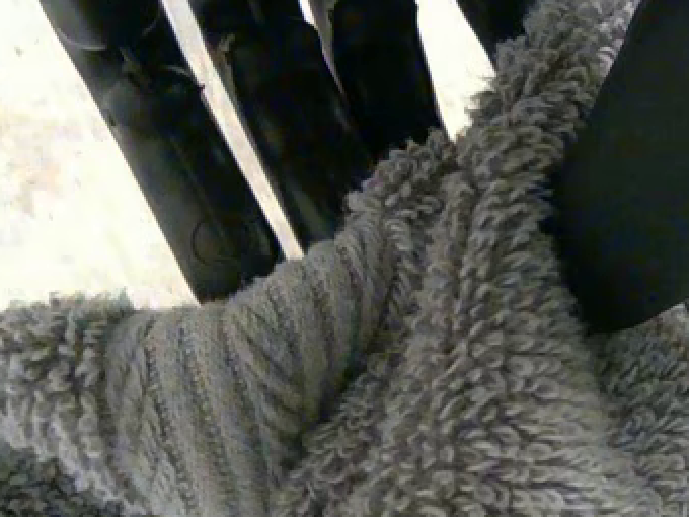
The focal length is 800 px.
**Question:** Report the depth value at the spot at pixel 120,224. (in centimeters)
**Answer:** approx. 74.8 cm

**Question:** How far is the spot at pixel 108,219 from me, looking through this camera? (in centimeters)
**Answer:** approx. 74.4 cm

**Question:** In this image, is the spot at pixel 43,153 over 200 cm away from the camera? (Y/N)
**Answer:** N

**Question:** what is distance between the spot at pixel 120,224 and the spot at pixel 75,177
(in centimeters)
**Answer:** approx. 5.3 cm

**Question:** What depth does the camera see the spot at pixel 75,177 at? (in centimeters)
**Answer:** approx. 72.9 cm

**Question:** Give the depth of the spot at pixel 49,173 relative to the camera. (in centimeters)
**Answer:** approx. 72.2 cm

